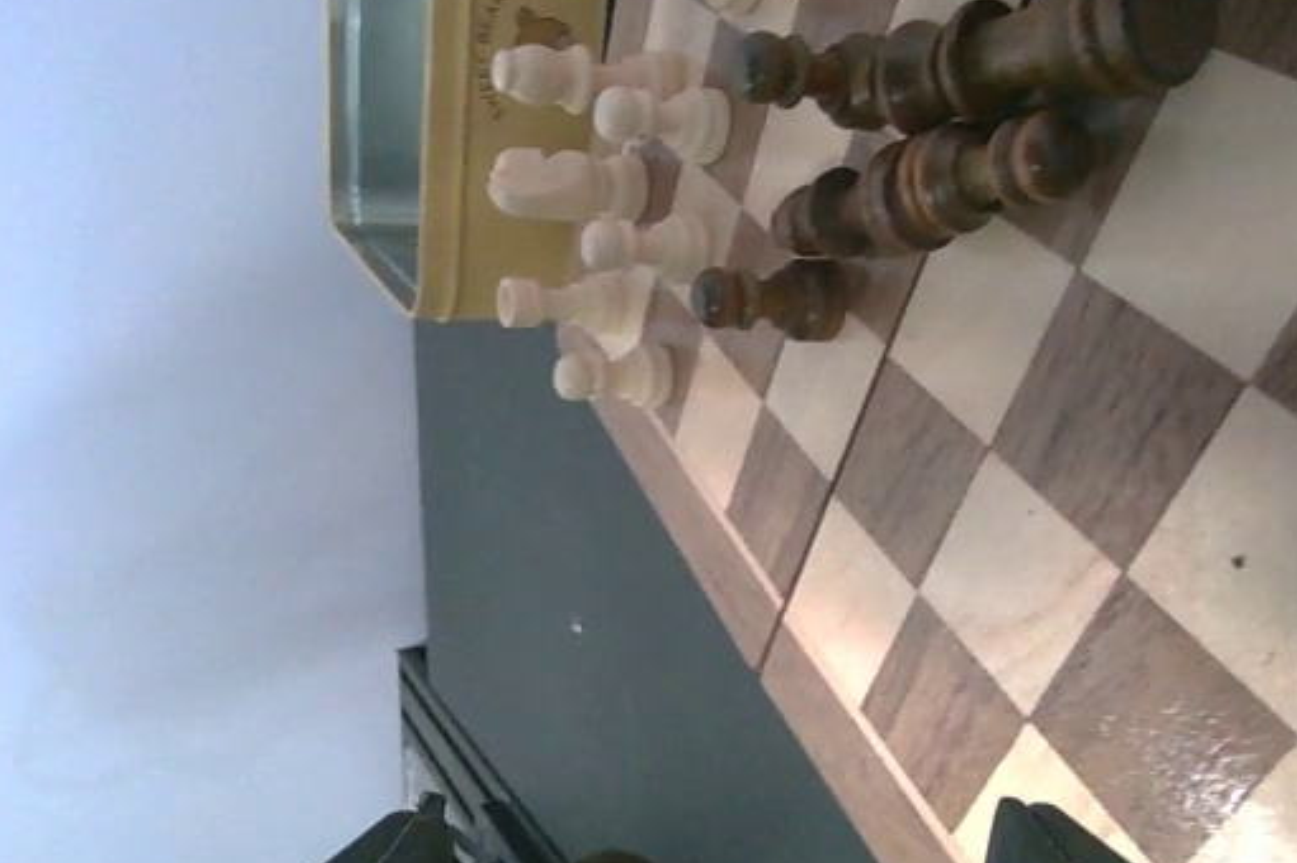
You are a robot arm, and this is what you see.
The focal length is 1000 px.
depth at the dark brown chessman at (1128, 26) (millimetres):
110
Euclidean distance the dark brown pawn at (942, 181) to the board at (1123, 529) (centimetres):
5.4
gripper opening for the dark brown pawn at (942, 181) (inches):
0.6
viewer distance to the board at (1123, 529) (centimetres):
13.5
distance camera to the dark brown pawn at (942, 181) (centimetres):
13.9
